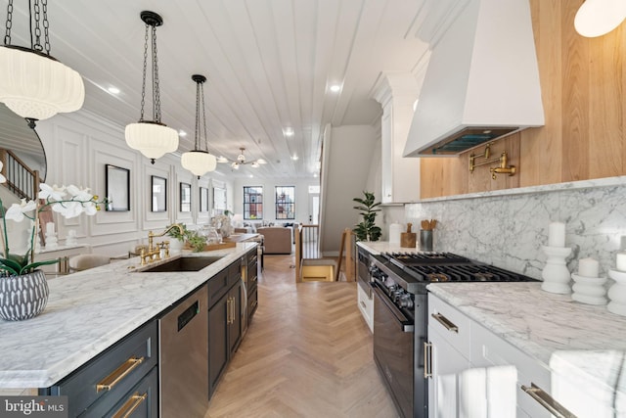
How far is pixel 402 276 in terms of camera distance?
5.04 ft

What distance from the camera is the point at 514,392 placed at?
789 millimetres

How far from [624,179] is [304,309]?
10.3ft

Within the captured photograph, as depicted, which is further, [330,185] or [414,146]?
[330,185]

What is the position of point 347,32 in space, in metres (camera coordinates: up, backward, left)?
(1.49, -2.21, -0.29)

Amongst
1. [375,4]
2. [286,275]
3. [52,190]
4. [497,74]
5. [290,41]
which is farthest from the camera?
[286,275]

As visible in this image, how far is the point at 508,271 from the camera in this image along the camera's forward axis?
1.55 meters

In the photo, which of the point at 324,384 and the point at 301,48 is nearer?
the point at 324,384

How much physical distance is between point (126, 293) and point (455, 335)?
4.94 ft

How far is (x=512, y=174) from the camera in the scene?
5.11 feet

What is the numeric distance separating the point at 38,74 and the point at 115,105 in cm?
297

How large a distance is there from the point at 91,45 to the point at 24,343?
280 centimetres

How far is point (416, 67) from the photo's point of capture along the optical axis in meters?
2.70

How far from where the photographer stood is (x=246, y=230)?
852 cm

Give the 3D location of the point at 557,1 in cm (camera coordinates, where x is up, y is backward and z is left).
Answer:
(101, -127, -118)

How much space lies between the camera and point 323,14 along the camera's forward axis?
2.01 meters

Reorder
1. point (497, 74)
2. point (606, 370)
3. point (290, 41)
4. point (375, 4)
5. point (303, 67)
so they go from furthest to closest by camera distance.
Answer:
1. point (303, 67)
2. point (290, 41)
3. point (375, 4)
4. point (497, 74)
5. point (606, 370)

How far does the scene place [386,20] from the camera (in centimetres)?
204

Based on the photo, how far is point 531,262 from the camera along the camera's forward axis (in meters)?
1.42

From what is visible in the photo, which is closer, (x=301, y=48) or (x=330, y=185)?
(x=301, y=48)

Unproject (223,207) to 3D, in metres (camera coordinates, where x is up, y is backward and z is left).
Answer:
(0.08, -11.00, 3.77)

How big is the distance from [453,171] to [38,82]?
109 inches

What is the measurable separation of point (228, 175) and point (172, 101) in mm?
7536
